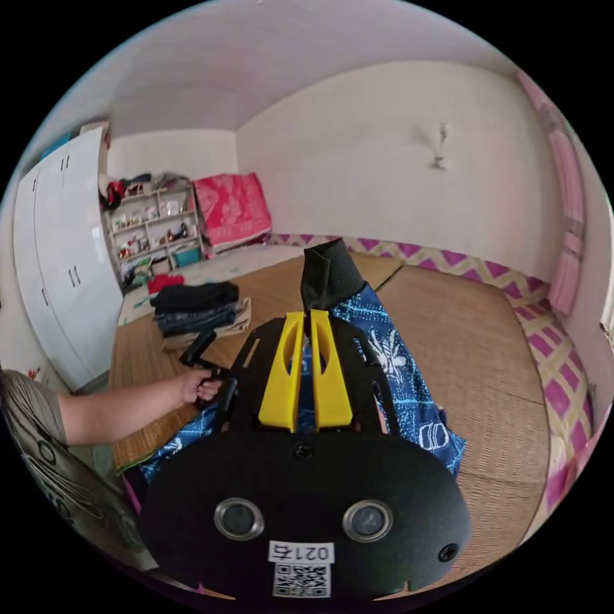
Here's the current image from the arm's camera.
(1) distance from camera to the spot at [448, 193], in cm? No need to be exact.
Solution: Approximately 102 cm.
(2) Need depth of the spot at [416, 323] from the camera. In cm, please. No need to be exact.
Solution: Approximately 75 cm.
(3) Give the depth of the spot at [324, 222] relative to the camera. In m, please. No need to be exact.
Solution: Approximately 1.95 m.
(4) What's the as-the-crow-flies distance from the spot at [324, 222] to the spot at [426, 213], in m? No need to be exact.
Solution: Approximately 1.12 m.
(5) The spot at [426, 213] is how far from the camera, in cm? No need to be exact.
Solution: Approximately 123 cm.
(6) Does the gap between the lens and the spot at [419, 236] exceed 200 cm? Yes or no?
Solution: No.
